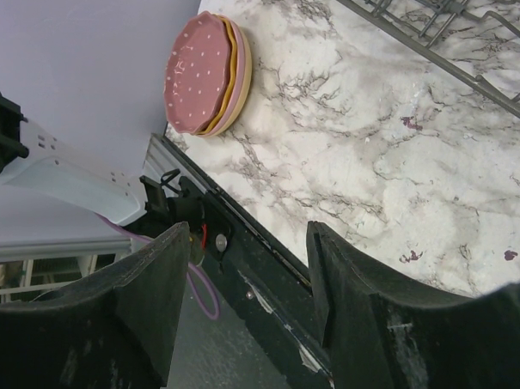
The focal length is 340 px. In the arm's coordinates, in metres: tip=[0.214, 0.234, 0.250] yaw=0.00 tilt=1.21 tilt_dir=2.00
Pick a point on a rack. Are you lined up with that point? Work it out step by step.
Rack: pixel (480, 10)
Spot straight below the gripper: (452, 229)
Gap right in the picture ≈ 0.044 m
Gap up in the picture ≈ 0.191 m
Picture right, in the arm's axes = (cos(yaw), sin(yaw)) = (cos(0.00), sin(0.00)) = (1.000, 0.000)
Picture up, in the arm's axes = (-sin(yaw), cos(yaw)) = (0.000, 1.000)
Move = gap right × picture right + gap up × picture up = 0.044 × (1.000, 0.000) + 0.191 × (0.000, 1.000) = (0.044, 0.191) m
Goal = tip + move = (0.214, 0.234) + (0.044, 0.191) = (0.258, 0.425) m
Length of the move = √(0.044² + 0.191²) = 0.196 m
Lined up (within 0.02 m)? 0.196 ≥ 0.02, so no
